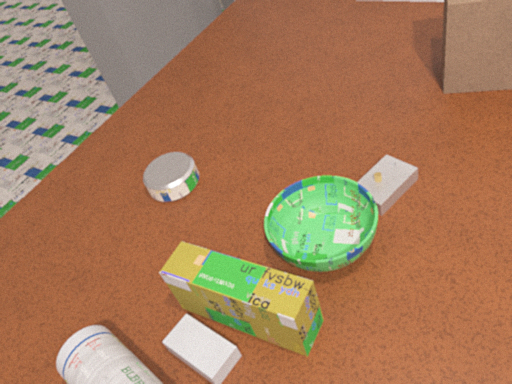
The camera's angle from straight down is 46 degrees.
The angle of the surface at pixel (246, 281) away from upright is 90 degrees.
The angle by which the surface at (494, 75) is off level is 90 degrees.
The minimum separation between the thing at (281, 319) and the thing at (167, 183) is 16.1 cm.
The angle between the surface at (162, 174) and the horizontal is 0 degrees.
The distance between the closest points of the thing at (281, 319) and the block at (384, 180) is 16.6 cm.
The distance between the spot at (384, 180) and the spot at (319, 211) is 9.6 cm.
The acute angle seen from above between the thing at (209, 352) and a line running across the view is 38 degrees.
